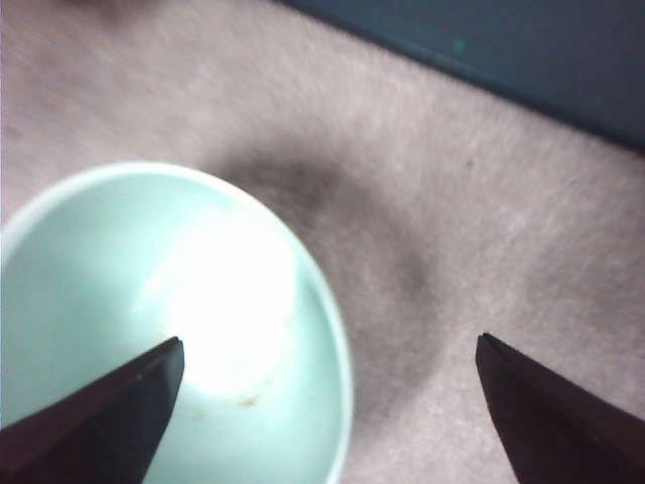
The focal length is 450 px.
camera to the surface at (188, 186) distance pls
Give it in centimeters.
14.0
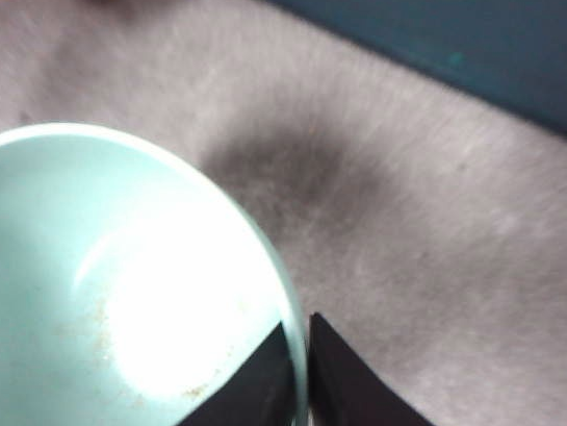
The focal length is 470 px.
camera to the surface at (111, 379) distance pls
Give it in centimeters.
16.7
